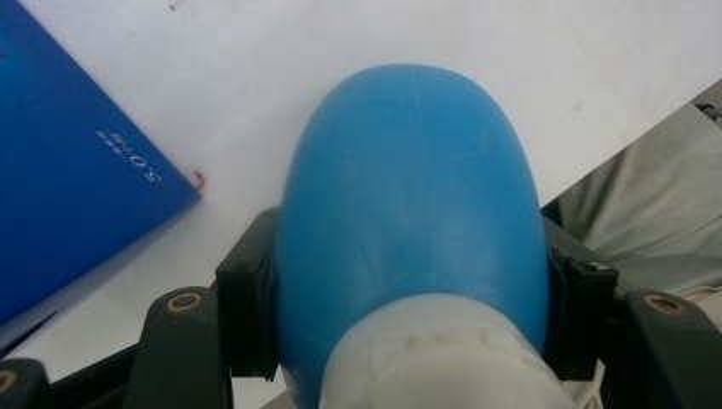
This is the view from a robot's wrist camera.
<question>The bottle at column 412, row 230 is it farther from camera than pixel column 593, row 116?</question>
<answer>No</answer>
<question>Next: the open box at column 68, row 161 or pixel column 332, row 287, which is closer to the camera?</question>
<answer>pixel column 332, row 287</answer>
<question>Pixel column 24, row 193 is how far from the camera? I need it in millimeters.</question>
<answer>122</answer>
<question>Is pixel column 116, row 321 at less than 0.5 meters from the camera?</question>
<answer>Yes</answer>
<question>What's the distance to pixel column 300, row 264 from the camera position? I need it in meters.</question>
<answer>0.077</answer>
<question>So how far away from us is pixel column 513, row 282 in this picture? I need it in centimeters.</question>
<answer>7.5</answer>
